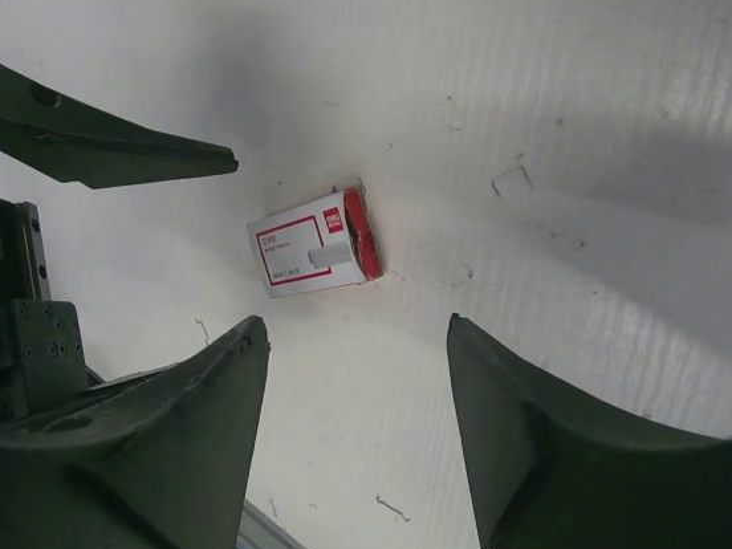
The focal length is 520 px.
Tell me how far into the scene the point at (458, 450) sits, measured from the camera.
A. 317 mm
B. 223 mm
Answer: B.
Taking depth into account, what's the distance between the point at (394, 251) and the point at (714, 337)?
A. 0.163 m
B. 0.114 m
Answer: B.
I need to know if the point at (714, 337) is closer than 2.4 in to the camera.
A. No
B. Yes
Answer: A.
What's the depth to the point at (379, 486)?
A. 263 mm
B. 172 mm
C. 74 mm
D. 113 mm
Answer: A.
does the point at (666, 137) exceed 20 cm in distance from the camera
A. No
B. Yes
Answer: A.
